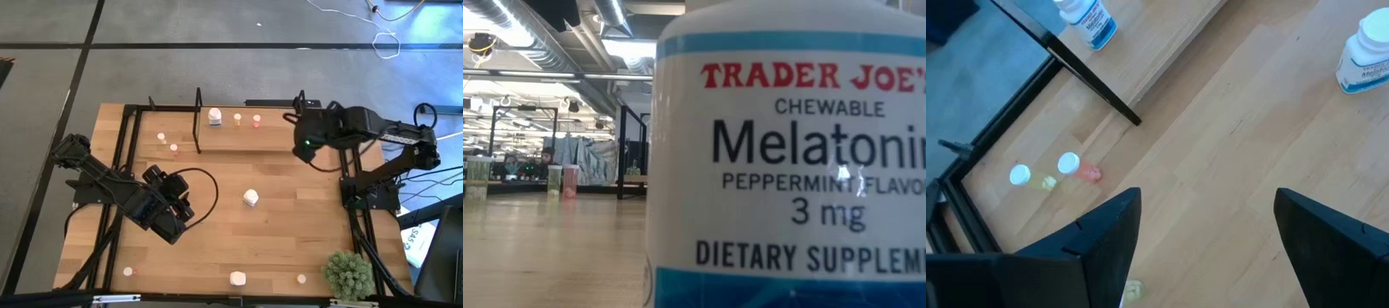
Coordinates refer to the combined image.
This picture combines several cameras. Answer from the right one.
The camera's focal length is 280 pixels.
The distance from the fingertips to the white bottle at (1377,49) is 254 millimetres.
